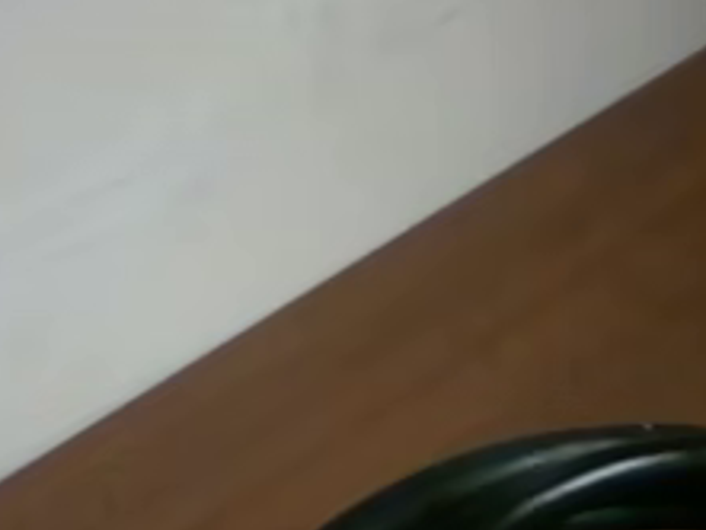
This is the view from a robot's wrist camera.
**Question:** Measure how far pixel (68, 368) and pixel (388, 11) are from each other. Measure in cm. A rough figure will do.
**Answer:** The estimated distance from pixel (388, 11) to pixel (68, 368) is 25 cm.

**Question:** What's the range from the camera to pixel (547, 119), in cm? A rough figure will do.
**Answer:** The estimated depth of pixel (547, 119) from the camera is 66 cm.

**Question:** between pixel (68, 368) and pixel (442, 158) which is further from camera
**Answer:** Seen from the camera, of pixel (68, 368) and pixel (442, 158) the further one is pixel (442, 158).

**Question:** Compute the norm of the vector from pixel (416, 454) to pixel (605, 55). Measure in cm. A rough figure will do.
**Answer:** distance from pixel (416, 454) to pixel (605, 55) is roughly 30 cm

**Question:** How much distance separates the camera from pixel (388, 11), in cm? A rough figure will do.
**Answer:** The camera's distance to pixel (388, 11) comes out to 56 cm.

